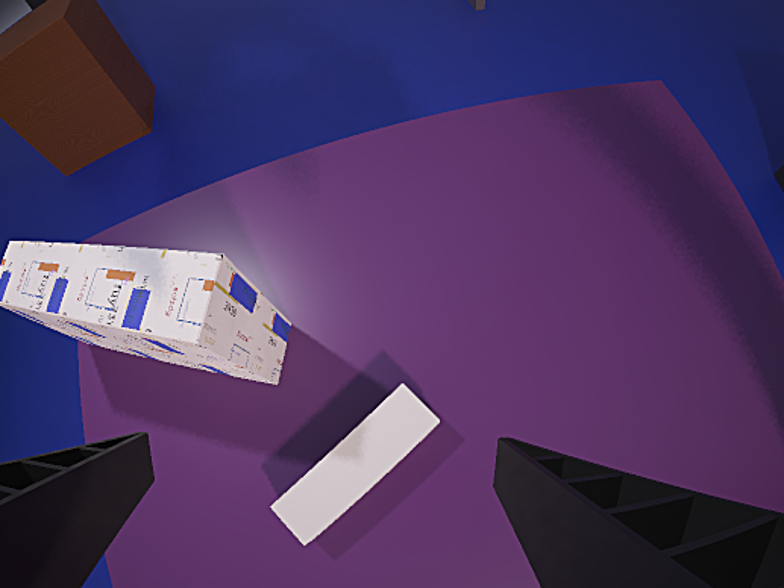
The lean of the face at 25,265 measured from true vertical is 90 deg.
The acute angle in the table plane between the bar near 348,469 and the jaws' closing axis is 43 deg.
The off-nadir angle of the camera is 21 deg.
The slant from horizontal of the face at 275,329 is 90 deg.
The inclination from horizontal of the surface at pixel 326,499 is 0 deg.
